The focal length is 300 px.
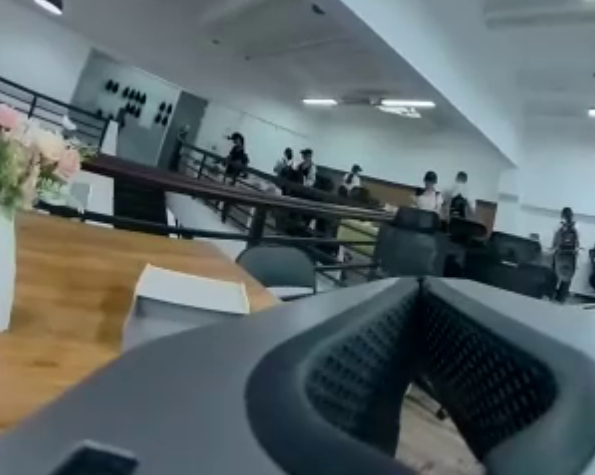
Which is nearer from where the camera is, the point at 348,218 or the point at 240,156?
the point at 348,218

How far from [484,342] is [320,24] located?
5.957 meters

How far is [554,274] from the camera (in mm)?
1672

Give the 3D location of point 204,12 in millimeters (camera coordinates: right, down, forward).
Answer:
(-2365, -4460, 5580)

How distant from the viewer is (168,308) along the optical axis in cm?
86.7

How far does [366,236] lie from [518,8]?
3712mm

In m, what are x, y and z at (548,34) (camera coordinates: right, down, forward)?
(3.395, -2.736, 2.549)

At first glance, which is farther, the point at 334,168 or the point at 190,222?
the point at 334,168

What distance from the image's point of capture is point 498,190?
18.034 feet

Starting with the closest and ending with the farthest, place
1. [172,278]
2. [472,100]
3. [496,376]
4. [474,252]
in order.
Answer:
1. [496,376]
2. [172,278]
3. [474,252]
4. [472,100]

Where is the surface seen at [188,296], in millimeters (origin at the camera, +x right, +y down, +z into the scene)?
(-297, 165, 904)

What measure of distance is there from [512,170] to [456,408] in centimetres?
698.8

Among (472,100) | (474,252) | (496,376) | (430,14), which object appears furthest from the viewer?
(472,100)

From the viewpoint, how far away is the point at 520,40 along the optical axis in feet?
9.717

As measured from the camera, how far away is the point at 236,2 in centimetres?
484.1

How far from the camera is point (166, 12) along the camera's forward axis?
5563mm

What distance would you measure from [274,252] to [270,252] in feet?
0.085

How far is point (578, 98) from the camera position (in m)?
3.548

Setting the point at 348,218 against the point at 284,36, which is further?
the point at 284,36

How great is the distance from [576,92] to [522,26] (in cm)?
229.2

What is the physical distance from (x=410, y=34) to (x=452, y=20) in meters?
0.988

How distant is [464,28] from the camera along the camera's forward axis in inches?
104.94

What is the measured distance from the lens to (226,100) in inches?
280.62
